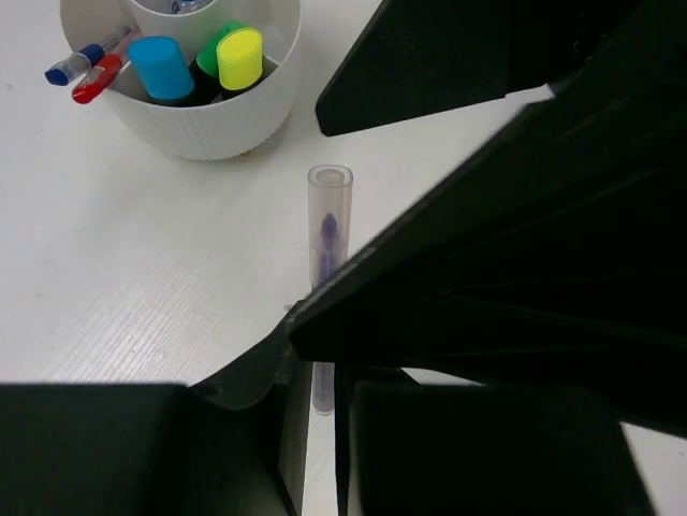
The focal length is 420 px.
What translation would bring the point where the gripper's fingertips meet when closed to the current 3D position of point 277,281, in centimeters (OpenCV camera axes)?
(-4.2, -0.4, 17.4)

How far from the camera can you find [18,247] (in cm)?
30.7

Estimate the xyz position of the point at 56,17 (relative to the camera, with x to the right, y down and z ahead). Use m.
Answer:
(-0.237, -0.206, 0.347)

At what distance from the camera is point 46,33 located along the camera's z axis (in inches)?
13.52

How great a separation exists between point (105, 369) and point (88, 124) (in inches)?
7.60

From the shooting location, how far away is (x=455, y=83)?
0.137 m

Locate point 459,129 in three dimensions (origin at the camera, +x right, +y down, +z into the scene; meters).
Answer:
(0.106, -0.119, 0.368)

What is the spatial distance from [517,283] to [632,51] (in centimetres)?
3.2

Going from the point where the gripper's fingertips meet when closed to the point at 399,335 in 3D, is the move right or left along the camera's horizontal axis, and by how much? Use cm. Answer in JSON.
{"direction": "right", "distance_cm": 1.7}

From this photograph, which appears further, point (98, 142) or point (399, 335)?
point (98, 142)

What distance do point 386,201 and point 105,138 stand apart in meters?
0.231

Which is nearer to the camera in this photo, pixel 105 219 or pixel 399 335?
pixel 399 335

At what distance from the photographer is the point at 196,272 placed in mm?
318

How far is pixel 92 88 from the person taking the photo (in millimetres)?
215

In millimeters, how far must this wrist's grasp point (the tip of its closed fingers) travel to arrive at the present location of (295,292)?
176

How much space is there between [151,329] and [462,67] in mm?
271

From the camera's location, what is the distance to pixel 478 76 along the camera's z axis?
13.5 cm

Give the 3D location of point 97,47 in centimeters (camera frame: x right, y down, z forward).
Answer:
(-14.6, -13.0, 24.9)

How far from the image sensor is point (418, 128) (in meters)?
0.364

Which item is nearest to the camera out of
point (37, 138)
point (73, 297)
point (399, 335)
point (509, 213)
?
point (509, 213)

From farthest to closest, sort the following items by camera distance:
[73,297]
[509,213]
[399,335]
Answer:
1. [73,297]
2. [399,335]
3. [509,213]

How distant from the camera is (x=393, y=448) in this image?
38mm

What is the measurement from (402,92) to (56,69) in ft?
0.586

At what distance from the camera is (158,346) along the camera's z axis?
30.4 cm

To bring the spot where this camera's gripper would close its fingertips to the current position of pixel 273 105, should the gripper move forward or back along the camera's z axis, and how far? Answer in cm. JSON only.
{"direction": "forward", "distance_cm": 13.4}

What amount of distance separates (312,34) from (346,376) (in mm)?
366
